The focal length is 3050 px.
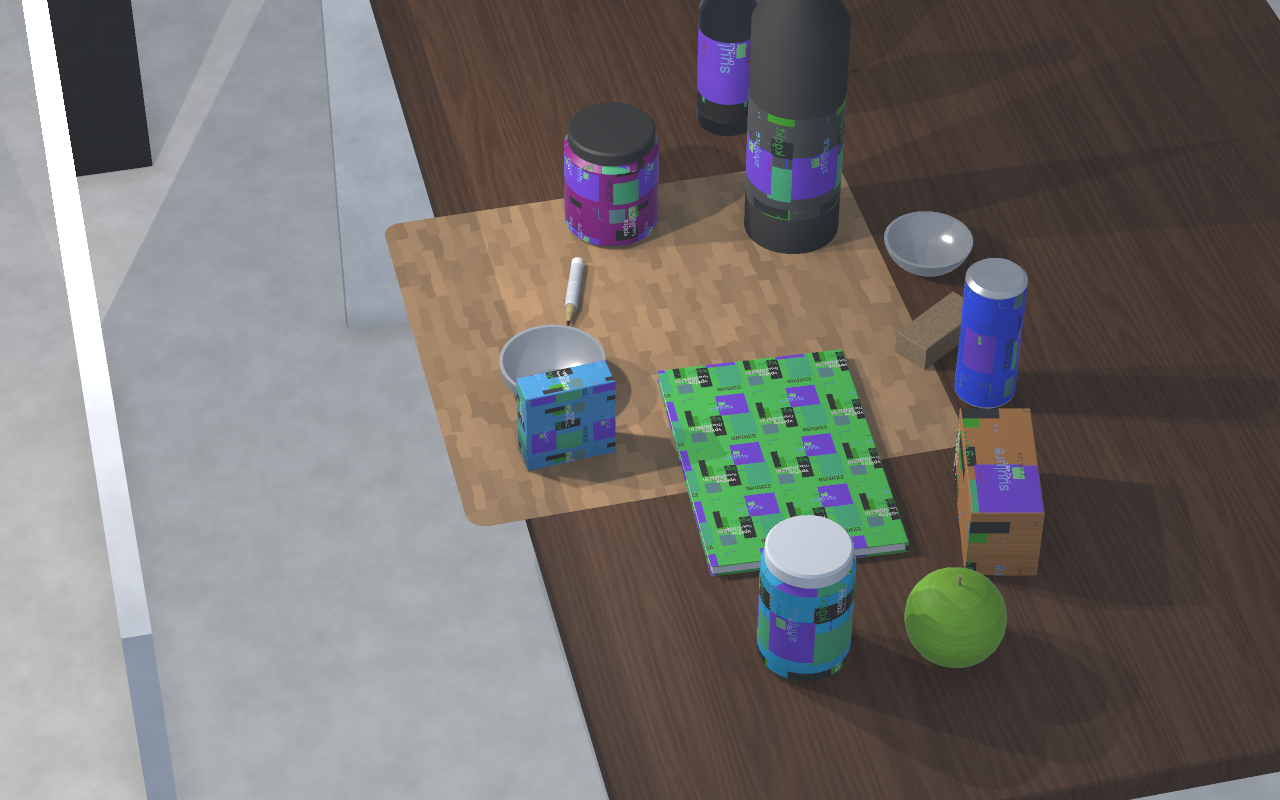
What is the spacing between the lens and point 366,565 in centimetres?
360.2

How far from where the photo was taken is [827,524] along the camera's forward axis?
2382 mm

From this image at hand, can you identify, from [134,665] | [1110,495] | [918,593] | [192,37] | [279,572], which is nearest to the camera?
[134,665]

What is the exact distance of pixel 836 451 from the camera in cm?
260.2

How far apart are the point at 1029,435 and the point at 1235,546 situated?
0.643 feet

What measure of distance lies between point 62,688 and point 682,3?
1070 millimetres

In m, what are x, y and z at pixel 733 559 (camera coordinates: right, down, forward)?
(0.077, 0.131, 2.507)

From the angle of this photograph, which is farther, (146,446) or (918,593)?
(146,446)

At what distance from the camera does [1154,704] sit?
2.407 m

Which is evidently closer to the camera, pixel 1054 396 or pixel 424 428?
pixel 1054 396

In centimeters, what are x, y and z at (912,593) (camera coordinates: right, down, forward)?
(21.6, 15.4, 241.9)

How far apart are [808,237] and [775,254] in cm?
3.5

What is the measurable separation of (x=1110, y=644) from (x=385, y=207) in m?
1.566

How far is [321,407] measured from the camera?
12.481ft

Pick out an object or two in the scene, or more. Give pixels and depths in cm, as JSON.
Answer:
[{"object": "box", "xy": [931, 332], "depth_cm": 269.7}]

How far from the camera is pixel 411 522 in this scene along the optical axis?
3655 mm

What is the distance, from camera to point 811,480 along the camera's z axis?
2.576 metres

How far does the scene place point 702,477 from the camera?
2578 millimetres
